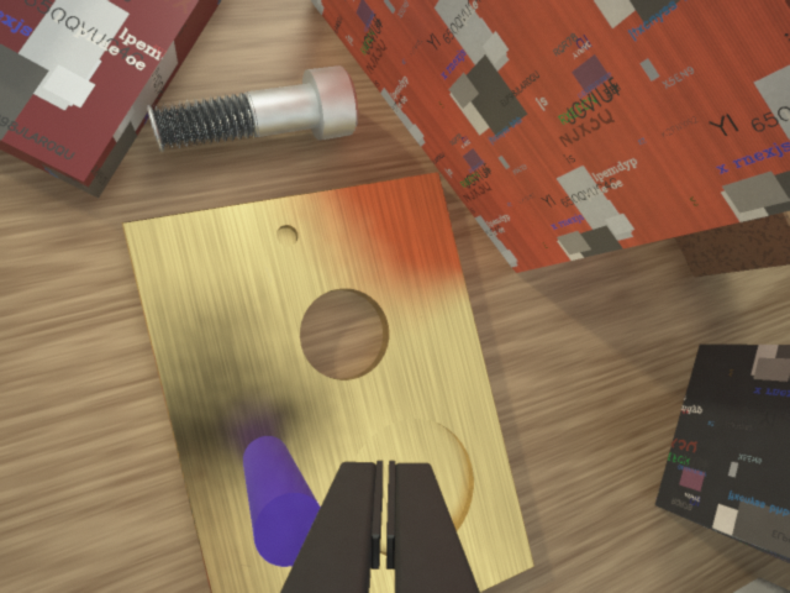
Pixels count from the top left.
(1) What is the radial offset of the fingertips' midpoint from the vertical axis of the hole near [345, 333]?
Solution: 3.1 centimeters
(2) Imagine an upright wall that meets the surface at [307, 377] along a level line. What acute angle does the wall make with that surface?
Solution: 90°
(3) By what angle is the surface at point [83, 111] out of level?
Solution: 0°
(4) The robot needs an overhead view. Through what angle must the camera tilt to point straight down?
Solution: 19°
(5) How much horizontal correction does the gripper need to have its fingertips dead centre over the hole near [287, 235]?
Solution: 6.5 centimeters
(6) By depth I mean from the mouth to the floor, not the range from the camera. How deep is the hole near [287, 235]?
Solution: 0.5 centimeters
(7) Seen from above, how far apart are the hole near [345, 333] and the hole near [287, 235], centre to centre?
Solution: 4.2 centimeters
